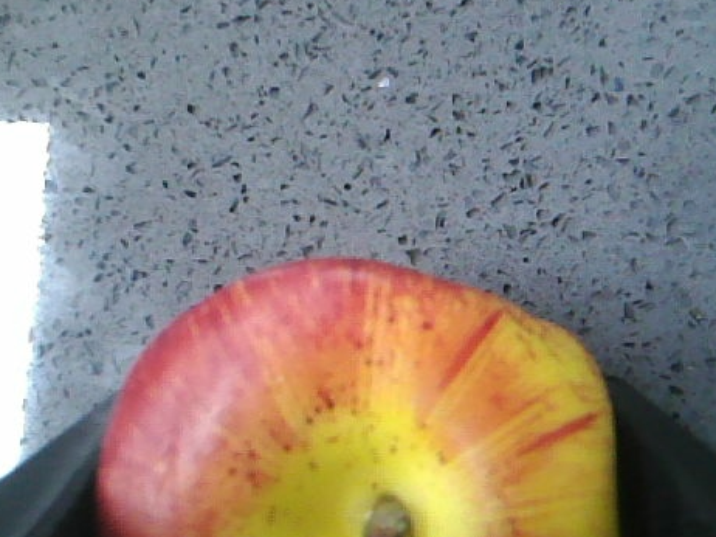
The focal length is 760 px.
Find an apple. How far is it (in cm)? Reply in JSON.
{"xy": [357, 447], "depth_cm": 9.0}
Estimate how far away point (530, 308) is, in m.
0.154
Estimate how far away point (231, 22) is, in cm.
16.6
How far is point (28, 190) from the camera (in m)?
0.161
